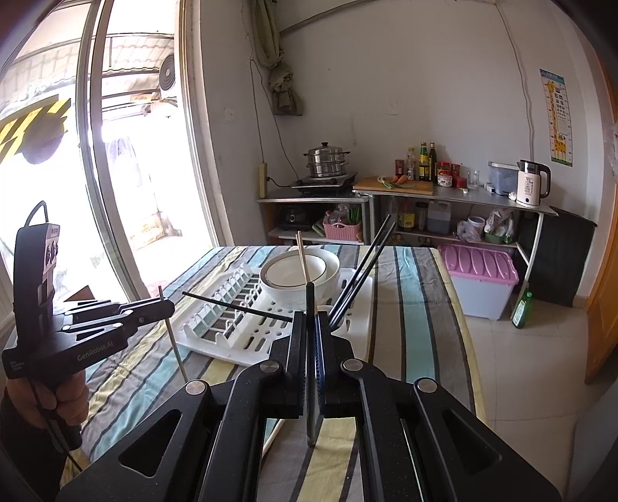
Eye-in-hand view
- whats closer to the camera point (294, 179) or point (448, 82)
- Point (448, 82).
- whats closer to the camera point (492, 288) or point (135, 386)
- Point (135, 386).
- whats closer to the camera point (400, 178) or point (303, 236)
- Point (400, 178).
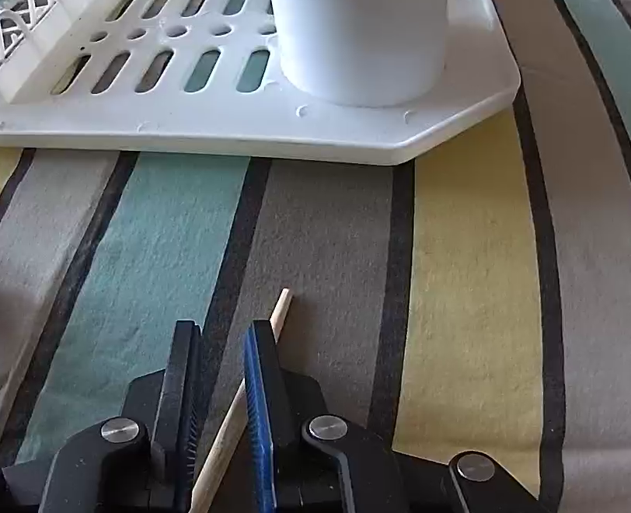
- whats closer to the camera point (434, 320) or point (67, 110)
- Point (434, 320).
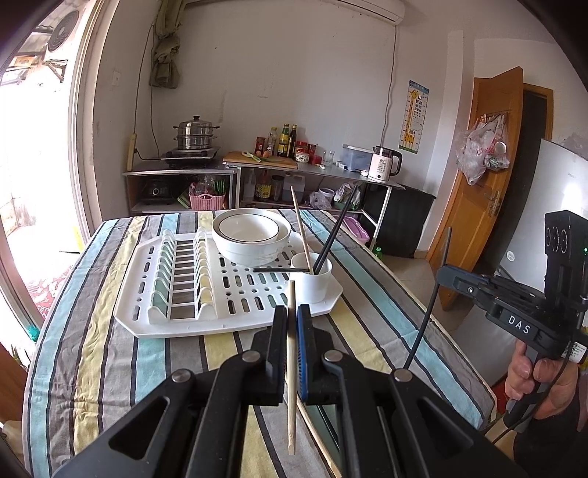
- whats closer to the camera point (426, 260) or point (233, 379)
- Point (233, 379).
